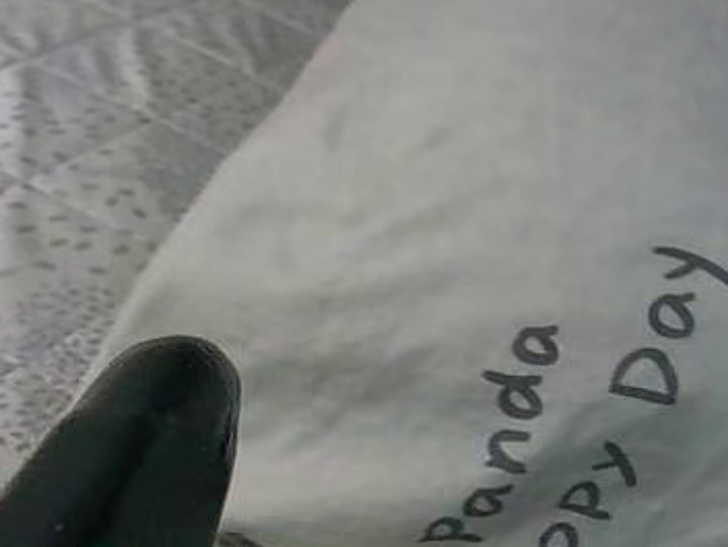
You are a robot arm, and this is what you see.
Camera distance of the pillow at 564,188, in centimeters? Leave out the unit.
29.9
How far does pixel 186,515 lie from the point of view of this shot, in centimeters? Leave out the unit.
8.5
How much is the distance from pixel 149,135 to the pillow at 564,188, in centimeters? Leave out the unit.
29.8
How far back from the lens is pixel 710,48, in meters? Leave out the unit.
0.368
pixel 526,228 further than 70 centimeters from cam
no
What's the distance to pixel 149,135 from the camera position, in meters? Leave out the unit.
0.517
